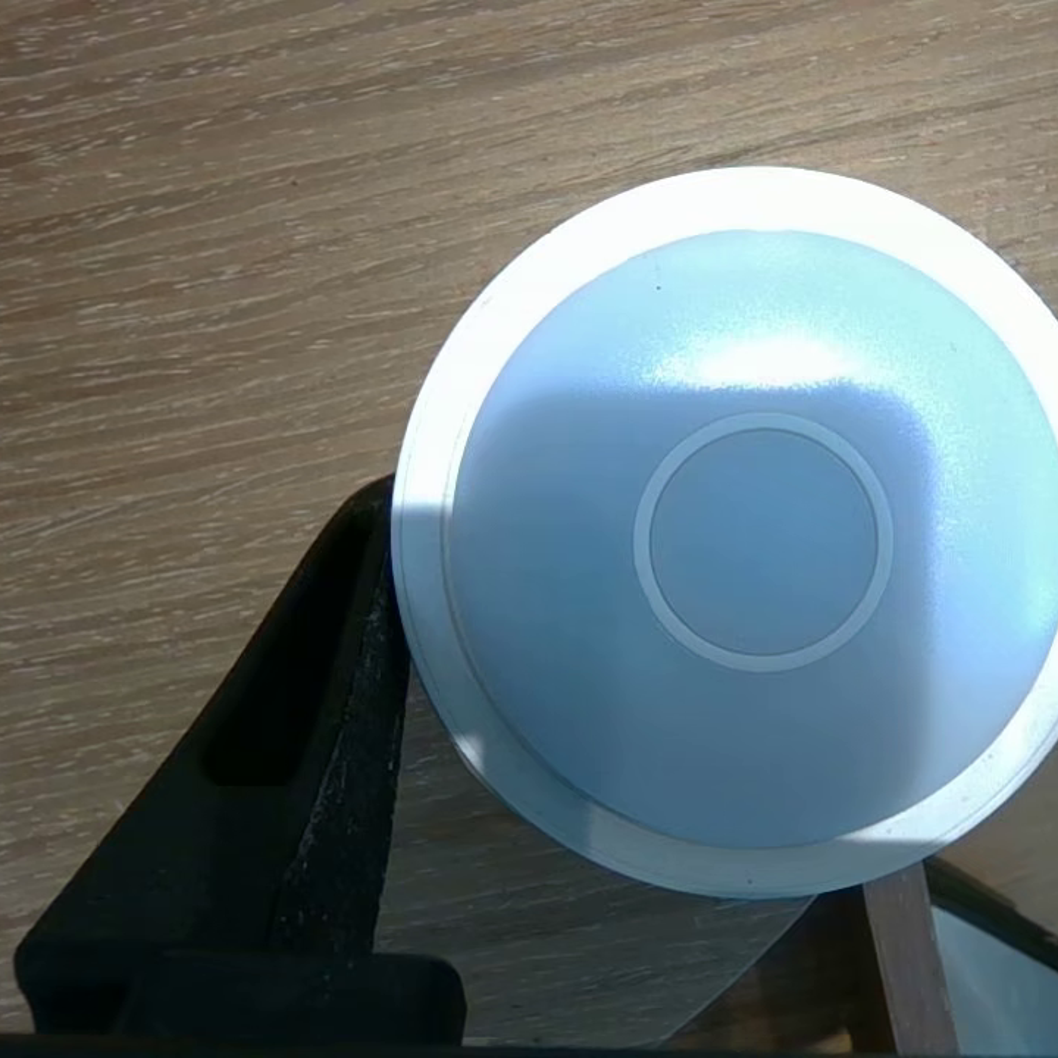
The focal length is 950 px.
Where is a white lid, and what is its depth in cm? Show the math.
Position in the image: (757, 479)
Edge pixels: (756, 168), (756, 895)
Size in pixels = 895 − 168 = 727 px
Actual size ≈ 6.7 cm
Distance = focal length × actual size ÷ size in pixels = 950 × 6.7 ÷ 727 = 8.8 cm
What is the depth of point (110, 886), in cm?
6.5
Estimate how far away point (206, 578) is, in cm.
15.7
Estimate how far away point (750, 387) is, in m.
0.087
